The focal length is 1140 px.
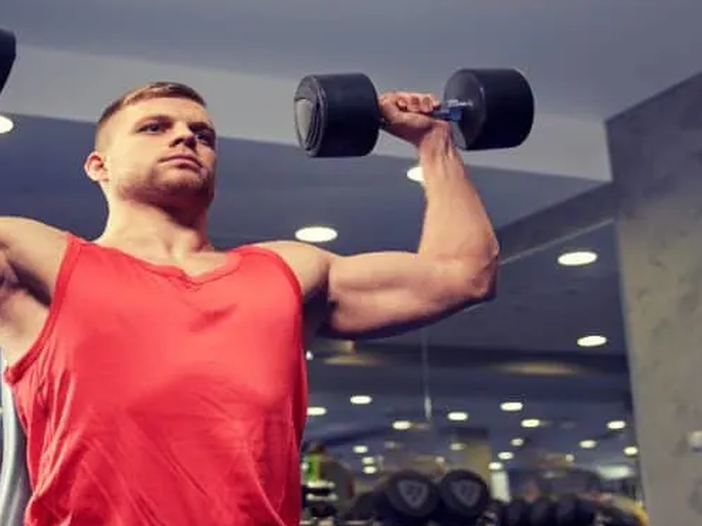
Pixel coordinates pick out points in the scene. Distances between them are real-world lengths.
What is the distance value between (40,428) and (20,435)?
11cm

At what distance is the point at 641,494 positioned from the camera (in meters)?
4.04

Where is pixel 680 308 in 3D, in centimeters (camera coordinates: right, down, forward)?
(102, 14, 368)

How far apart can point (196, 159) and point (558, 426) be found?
14.8 ft

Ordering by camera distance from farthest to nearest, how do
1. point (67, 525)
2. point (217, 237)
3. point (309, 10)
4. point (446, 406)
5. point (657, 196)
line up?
point (446, 406)
point (217, 237)
point (657, 196)
point (309, 10)
point (67, 525)

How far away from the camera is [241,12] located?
10.2ft

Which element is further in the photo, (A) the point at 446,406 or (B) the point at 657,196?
(A) the point at 446,406

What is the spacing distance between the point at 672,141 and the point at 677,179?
0.43 ft

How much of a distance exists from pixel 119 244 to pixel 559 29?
90.3 inches

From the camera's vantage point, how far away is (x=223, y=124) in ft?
11.4

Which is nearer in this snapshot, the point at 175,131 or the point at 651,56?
the point at 175,131

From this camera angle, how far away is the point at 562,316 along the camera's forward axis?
5.01 meters

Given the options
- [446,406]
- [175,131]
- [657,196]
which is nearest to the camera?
[175,131]

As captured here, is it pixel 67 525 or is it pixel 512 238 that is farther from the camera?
pixel 512 238

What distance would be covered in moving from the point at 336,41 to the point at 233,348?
228 centimetres

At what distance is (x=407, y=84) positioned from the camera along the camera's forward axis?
366 centimetres

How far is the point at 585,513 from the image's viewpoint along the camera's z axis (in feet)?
16.5

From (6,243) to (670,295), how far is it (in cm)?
288

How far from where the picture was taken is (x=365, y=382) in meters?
5.63

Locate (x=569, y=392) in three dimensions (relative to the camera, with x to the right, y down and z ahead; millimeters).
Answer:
(1019, 607, 5508)

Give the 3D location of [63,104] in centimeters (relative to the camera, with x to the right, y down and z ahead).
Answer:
(-84, -46, 324)

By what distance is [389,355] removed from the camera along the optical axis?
558cm

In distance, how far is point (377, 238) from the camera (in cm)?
468
